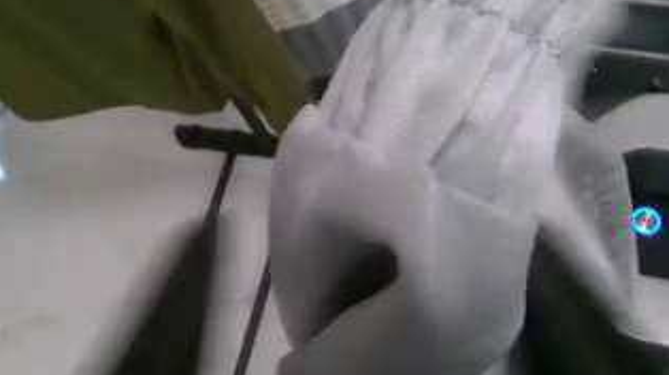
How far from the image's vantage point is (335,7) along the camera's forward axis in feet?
3.322

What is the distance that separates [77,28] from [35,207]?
813 millimetres

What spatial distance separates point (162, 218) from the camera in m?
1.346

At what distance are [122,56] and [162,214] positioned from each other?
0.619m

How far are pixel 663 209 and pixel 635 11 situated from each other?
4.50 inches

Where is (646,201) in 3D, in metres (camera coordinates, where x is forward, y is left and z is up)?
(0.381, -0.168, -0.008)

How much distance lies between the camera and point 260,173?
1.339m

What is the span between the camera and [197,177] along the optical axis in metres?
1.369

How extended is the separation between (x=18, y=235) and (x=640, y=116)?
1.319 metres

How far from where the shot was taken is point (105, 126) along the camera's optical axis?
1462 mm

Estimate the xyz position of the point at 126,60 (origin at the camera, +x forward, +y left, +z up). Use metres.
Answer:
(0.779, 0.233, 0.141)

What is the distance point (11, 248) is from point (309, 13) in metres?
0.835

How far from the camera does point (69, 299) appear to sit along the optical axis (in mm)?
1320

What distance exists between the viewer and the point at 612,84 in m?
0.406

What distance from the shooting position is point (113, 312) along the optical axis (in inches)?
50.59

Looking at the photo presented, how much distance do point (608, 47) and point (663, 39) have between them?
1.14 inches

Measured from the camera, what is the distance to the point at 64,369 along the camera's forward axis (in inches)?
49.59

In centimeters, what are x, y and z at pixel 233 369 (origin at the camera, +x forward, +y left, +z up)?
(116.2, 17.4, -31.5)
